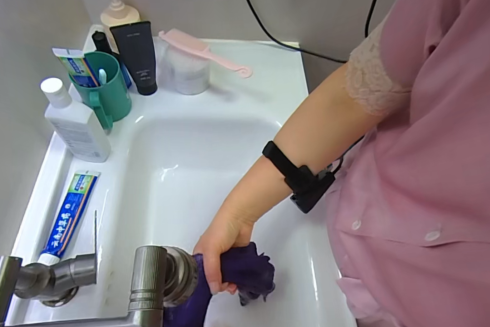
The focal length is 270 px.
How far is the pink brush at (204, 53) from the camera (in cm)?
55.2
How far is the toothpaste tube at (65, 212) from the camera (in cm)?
44.8
